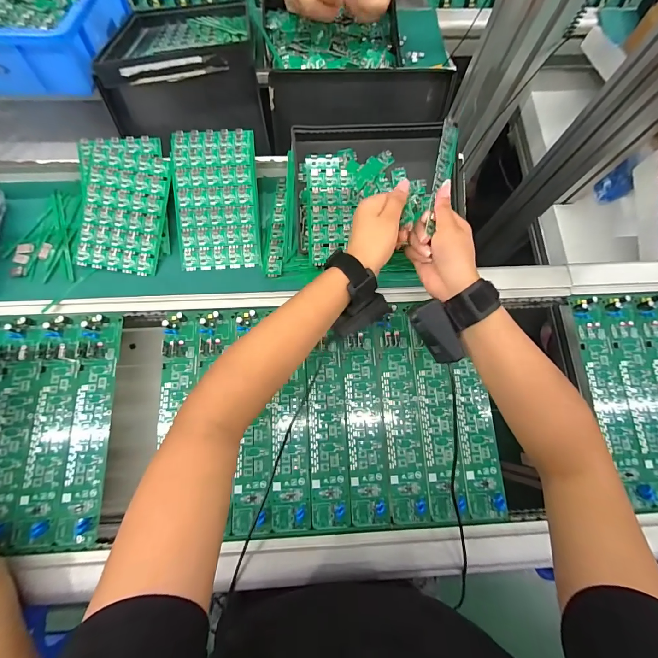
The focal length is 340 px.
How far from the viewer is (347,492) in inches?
16.36

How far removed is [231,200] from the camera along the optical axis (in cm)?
46.9

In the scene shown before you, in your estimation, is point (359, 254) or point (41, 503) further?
point (41, 503)

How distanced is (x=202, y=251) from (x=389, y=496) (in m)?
0.407

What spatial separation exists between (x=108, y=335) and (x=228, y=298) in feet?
0.540

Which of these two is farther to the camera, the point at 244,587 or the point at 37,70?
the point at 37,70

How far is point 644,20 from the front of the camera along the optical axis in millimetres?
520

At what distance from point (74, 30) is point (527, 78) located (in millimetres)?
568

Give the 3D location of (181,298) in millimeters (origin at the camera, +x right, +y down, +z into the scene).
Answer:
(-209, -43, 475)

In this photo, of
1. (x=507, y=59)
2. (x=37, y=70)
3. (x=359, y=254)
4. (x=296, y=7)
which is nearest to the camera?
(x=359, y=254)

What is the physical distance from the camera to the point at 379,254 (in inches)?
13.83

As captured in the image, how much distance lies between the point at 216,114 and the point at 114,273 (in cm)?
28.6

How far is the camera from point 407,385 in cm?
45.0

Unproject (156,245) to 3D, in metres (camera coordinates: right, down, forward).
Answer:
(-0.240, -0.116, 0.469)

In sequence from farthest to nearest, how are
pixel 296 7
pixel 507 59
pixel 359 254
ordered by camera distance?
1. pixel 296 7
2. pixel 507 59
3. pixel 359 254

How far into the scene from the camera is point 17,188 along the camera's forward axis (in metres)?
0.482

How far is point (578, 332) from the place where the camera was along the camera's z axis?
18.86 inches

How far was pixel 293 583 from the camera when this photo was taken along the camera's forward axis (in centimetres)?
38.4

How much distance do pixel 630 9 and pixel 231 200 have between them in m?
0.861

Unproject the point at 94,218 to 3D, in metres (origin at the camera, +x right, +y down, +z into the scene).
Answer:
(-0.323, -0.153, 0.463)

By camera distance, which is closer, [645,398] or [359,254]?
[359,254]

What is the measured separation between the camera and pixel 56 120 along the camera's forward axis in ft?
2.216

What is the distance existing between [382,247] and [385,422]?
22.7 cm
